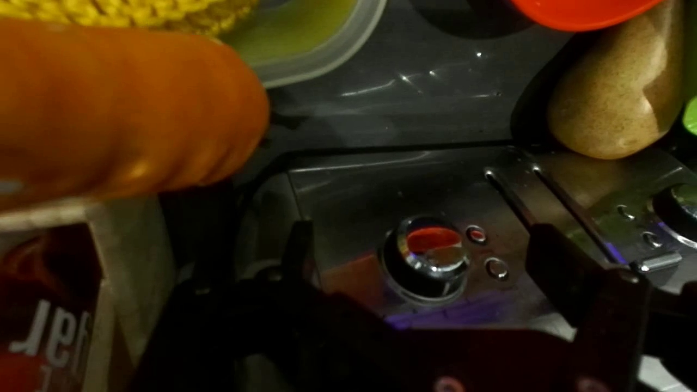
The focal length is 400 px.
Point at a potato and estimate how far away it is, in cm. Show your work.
Pixel: (610, 98)
Endpoints: (593, 46), (675, 120)
Span in the image = √((675 − 593)² + (120 − 46)²) = 110 px
Actual span ≈ 6.0 cm
Distance = focal length × actual span ÷ span in the image = 400 × 6.0 ÷ 110 = 21.8 cm
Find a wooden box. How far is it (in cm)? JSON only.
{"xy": [130, 271], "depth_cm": 14.2}
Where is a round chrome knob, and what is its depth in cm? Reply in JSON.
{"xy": [429, 252], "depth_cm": 15.8}
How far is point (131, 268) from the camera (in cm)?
14.4
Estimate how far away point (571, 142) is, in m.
0.243
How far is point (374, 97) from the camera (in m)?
0.228
